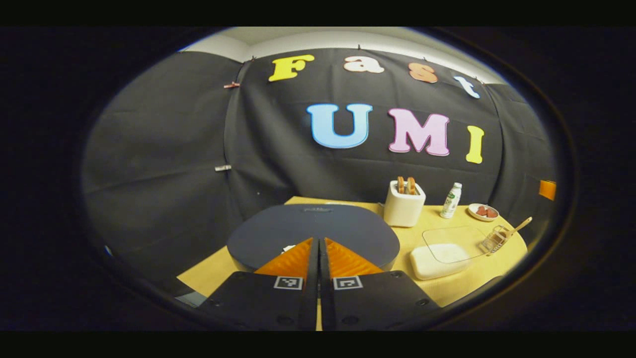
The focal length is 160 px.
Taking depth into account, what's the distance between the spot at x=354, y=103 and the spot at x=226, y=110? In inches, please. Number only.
31.3
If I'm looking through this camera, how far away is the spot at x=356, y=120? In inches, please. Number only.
29.2
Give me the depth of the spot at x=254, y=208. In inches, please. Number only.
39.7
